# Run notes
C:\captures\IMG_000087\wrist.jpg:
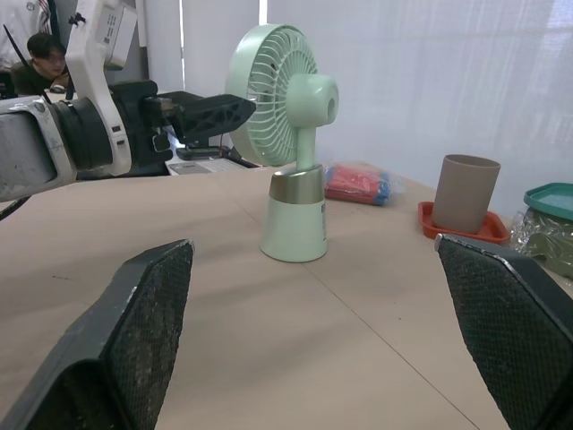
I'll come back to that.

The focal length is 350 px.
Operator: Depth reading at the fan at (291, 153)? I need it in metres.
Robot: I'd say 0.370 m.
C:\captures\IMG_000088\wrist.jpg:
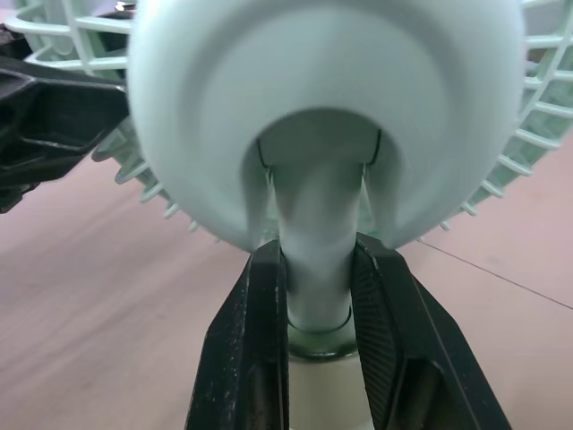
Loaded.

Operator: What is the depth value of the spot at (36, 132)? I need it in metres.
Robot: 0.074 m, roughly.
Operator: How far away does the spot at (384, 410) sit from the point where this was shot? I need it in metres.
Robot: Maybe 0.064 m.
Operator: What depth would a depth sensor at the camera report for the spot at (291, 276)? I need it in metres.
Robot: Roughly 0.086 m from the viewpoint.
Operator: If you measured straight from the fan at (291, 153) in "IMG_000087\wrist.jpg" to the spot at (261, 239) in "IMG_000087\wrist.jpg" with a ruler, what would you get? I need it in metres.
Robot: Around 0.113 m.
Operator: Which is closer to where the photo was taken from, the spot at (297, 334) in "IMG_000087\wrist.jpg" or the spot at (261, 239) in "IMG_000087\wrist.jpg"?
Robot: That would be the spot at (297, 334) in "IMG_000087\wrist.jpg".
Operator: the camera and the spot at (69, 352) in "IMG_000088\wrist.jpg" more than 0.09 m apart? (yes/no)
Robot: yes
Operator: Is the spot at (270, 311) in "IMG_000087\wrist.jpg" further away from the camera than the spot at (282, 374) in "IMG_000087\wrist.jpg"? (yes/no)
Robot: yes
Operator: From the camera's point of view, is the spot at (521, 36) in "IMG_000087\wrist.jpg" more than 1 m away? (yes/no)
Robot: no
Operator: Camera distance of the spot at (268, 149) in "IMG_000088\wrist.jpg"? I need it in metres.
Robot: That's 0.063 m.
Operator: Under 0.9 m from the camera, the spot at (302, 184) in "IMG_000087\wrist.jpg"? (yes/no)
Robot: yes
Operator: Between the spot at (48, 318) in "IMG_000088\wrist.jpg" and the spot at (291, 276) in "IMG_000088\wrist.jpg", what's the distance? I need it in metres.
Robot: Straight line: 0.243 m.
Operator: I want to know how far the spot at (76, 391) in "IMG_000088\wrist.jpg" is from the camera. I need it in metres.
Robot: Estimated at 0.206 m.
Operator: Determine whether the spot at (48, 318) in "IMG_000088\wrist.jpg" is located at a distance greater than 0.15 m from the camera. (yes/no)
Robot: yes
